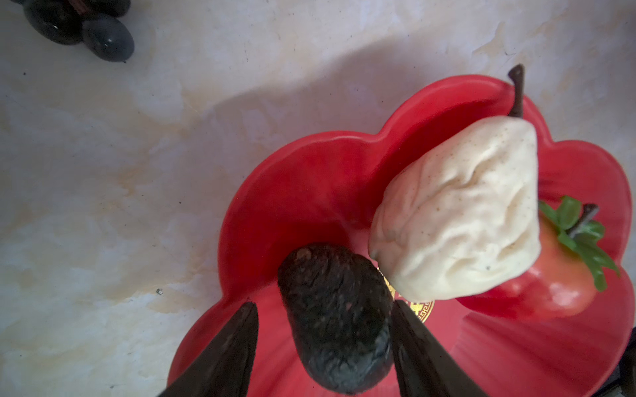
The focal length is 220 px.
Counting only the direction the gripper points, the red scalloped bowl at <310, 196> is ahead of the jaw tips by 0.031m.
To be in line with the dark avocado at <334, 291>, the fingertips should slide 0.006m right.
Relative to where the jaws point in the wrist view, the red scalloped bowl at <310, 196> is 0.038m up.
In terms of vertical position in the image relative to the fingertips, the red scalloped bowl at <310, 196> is further up.
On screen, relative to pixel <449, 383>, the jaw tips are higher.
